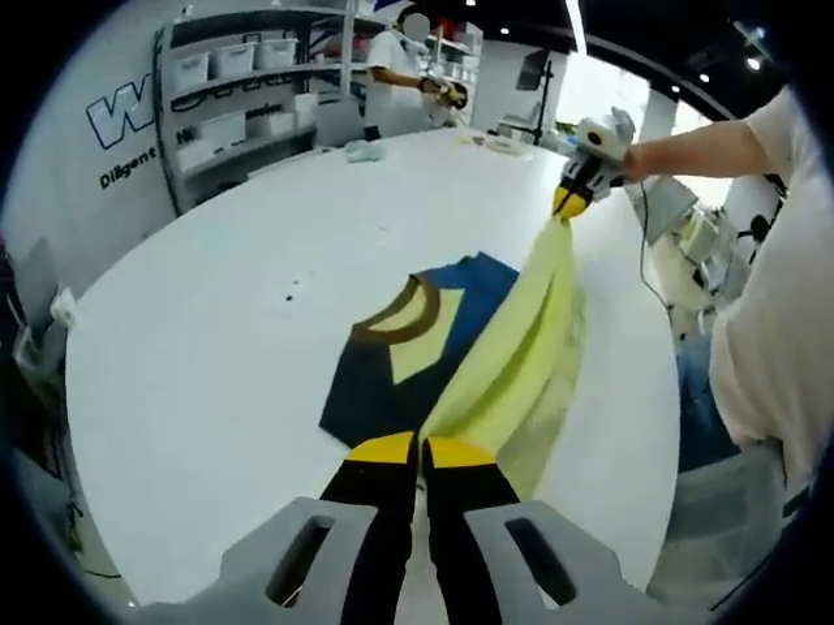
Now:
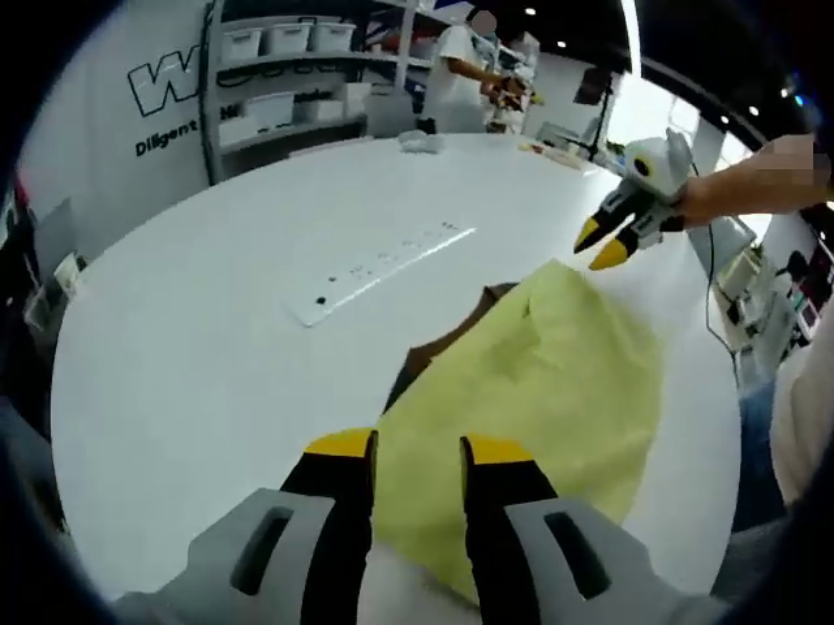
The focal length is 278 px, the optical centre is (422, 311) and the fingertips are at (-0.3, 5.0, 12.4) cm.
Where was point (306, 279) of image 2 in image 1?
[278, 284]
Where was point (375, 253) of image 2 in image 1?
[335, 256]
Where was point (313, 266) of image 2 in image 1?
[281, 272]
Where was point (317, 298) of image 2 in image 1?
[288, 297]
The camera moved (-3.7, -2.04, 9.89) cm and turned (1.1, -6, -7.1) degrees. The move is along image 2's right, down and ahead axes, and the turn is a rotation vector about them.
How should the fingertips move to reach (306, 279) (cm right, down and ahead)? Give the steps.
Same point in image 1: (278, 284)
Lens distortion: too large to triangulate
Estimated depth ≈ 28.9 cm
Right of the camera ≈ -12.9 cm
Down from the camera ≈ -3.6 cm
From the fingertips = (right, down, depth) − fingertips = (-12.9, -3.6, 28.9) − (-0.3, 5.0, 12.4) = (-12.6, -8.6, 16.5) cm
Between the fingers? no
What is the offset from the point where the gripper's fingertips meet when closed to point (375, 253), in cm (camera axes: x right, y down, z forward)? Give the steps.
Same point in image 1: (335, 256)
Lens distortion: too large to triangulate
Estimated depth ≈ 33.3 cm
Right of the camera ≈ -5.7 cm
Down from the camera ≈ -7.2 cm
From the fingertips = (right, down, depth) − fingertips = (-5.7, -7.2, 33.3) − (-0.3, 5.0, 12.4) = (-5.4, -12.2, 20.9) cm
Between the fingers? no
